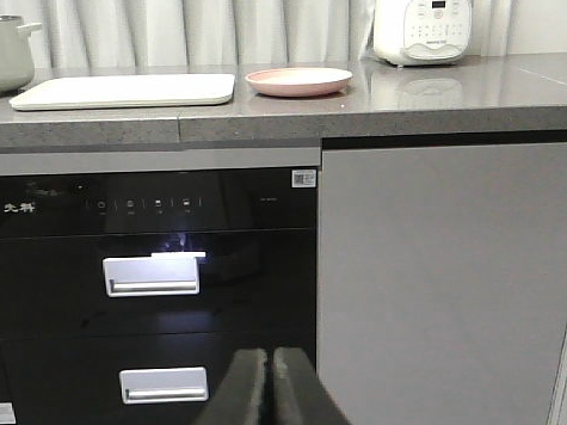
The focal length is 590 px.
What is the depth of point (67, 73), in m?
1.45
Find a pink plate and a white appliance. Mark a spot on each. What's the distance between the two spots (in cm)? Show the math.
Pink plate: pixel (322, 85), depth: about 102.6 cm
White appliance: pixel (423, 16), depth: about 127.9 cm
Offset in the image plane: about 32.0 cm
Depth offset = 127.9 - 102.6 = 25.3 cm
Distance = sqrt(offset in the image plane^2 + depth offset^2) = sqrt(32.0^2 + 25.3^2) = 40.8 cm
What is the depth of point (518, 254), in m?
1.05
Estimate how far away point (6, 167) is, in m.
0.97
